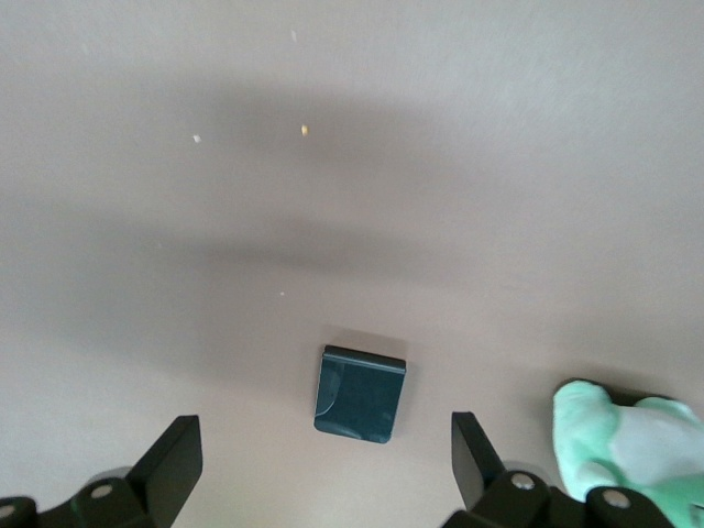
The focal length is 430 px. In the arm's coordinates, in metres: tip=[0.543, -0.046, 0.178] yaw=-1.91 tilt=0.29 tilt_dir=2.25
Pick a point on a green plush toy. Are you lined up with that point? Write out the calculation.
Green plush toy: at (644, 448)
Going straight down, the gripper lands at: (374, 259)
Gap right in the image: about 0.184 m
Gap up in the image: about -0.097 m
Image right, in the arm's axes = (cos(yaw), sin(yaw)) = (cos(-1.91), sin(-1.91)) = (-0.333, -0.943)
Image up, in the arm's axes = (-sin(yaw), cos(yaw)) = (0.943, -0.333)
Move = gap right * image right + gap up * image up = 0.184 * (-0.333, -0.943) + (-0.097) * (0.943, -0.333) = (-0.153, -0.141) m
New position = tip + move = (0.543, -0.046) + (-0.153, -0.141) = (0.390, -0.187) m
Length of the move = sqrt((-0.153)^2 + (-0.141)^2) = 0.208 m
Lined up (within 0.02 m)? 0.208 >= 0.02, so no
